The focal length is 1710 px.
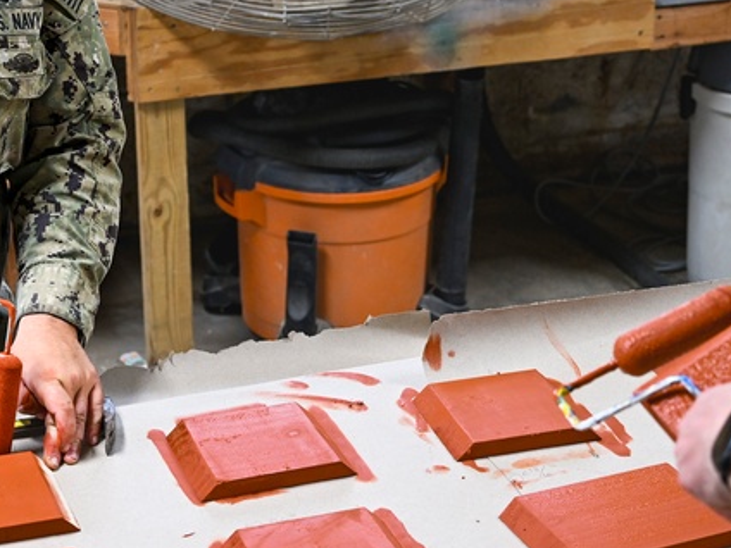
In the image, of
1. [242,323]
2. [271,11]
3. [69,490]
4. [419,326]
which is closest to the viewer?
[69,490]

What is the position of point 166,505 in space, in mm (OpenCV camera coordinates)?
(-231, 268, 2009)

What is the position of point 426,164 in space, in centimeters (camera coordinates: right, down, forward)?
(14, -26, 401)

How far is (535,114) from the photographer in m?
5.16

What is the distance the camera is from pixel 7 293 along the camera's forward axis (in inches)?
102

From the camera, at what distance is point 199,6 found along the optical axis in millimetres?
3372

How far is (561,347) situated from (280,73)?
4.72 ft

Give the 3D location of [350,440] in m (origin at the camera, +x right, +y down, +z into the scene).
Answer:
(-0.02, 0.21, 2.16)

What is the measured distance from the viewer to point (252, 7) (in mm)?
3349

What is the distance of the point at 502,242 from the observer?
195 inches

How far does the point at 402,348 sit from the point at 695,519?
556mm

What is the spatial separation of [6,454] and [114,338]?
2.36 metres

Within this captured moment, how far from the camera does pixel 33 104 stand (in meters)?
2.45

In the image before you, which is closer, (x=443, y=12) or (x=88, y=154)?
(x=88, y=154)

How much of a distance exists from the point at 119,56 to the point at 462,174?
99cm

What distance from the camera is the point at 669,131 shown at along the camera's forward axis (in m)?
5.33

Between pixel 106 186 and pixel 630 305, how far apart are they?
78cm

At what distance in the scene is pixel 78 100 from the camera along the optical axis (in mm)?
2451

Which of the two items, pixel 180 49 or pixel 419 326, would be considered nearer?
pixel 419 326

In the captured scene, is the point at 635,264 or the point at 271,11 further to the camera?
the point at 635,264

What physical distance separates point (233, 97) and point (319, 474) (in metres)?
2.81

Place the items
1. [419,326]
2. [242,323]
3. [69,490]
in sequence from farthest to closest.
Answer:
1. [242,323]
2. [419,326]
3. [69,490]

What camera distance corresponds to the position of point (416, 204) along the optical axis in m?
4.03
